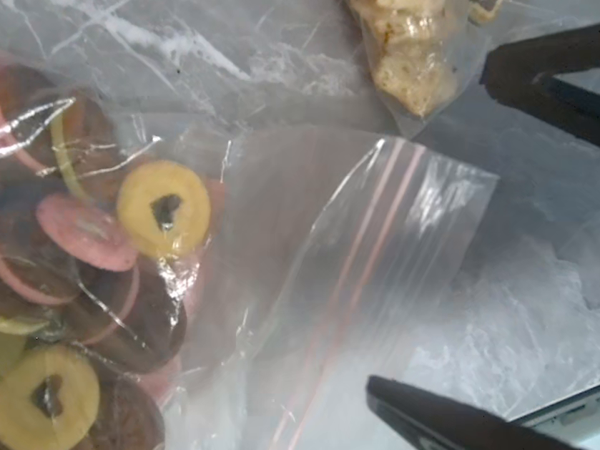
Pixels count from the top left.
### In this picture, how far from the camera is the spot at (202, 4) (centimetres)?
15.7 centimetres

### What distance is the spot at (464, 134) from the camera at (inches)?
7.6 inches

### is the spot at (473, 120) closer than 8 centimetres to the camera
no

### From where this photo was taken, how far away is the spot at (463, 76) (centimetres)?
18.7 centimetres

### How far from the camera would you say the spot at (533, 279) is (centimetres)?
20.6 centimetres

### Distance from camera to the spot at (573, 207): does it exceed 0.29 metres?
no

